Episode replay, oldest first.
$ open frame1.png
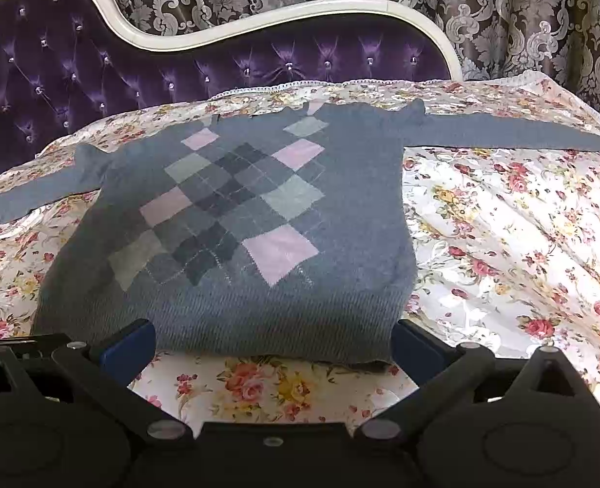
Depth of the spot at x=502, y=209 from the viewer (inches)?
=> 14.0 inches.
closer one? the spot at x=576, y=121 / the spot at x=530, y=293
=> The spot at x=530, y=293.
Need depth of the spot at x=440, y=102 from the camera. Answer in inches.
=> 23.0 inches.
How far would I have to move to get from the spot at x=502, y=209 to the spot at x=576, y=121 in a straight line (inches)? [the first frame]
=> 15.2 inches.
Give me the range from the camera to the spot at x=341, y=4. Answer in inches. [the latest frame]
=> 26.8 inches.
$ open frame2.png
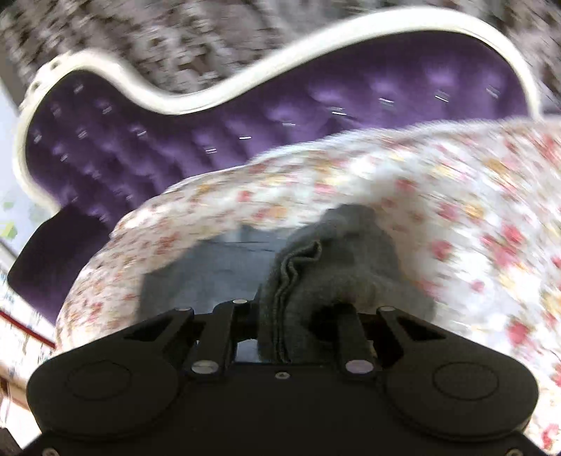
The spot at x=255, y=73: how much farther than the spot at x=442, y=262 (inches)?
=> 8.0 inches.
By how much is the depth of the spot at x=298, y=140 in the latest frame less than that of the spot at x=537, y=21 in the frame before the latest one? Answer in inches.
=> 5.2 inches.
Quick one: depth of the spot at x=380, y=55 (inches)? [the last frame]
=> 12.5 inches.
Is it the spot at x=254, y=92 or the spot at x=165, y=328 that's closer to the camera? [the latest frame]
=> The spot at x=165, y=328.
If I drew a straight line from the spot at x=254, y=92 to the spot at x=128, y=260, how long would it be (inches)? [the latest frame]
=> 16.1 inches.
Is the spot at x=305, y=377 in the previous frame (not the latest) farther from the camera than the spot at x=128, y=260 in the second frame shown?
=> No.
